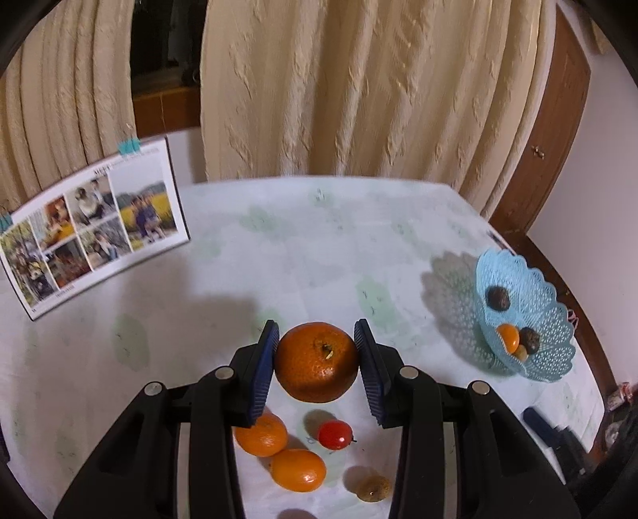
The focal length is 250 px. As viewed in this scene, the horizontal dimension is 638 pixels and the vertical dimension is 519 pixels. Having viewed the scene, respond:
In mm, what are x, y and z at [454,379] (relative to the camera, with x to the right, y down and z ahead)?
(147, 124, 210)

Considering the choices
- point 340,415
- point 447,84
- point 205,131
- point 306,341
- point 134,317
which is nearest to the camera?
point 306,341

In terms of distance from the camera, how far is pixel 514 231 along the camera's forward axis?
1.638m

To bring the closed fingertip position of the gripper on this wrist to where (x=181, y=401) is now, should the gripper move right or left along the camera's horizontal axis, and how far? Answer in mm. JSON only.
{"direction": "left", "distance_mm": 45}

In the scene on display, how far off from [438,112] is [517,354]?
73.9 centimetres

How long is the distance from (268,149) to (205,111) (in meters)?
0.183

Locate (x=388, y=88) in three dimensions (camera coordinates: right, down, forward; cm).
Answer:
(19.0, -46.0, 50.6)

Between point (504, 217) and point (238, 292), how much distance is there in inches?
74.71

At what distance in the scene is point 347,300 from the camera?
270 mm

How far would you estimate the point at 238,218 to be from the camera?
0.341 meters

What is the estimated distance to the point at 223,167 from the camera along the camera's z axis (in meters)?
0.571

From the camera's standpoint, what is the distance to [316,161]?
2.146 ft

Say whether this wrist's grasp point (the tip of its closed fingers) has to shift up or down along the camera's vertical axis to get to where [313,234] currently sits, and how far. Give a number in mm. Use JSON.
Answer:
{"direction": "up", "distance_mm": 76}

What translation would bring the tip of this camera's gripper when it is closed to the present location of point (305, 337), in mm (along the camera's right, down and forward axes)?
(-5, -3, -29)

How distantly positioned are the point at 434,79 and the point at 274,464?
91.9 centimetres

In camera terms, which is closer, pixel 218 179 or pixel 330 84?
pixel 330 84

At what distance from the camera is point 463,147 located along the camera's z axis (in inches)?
27.34

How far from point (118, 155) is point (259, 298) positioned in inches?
9.42

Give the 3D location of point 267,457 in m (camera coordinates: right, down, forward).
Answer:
(-0.039, 0.153, 0.147)

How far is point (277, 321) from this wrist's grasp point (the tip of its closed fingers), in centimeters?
11.8

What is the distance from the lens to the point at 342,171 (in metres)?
0.612

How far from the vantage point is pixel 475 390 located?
0.061 meters

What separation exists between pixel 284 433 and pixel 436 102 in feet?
2.894

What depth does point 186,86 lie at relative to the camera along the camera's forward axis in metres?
0.425

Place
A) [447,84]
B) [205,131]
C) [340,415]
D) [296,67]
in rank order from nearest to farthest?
[340,415] < [296,67] < [205,131] < [447,84]

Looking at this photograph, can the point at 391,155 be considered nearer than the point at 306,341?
No

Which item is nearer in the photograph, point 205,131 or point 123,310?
point 123,310
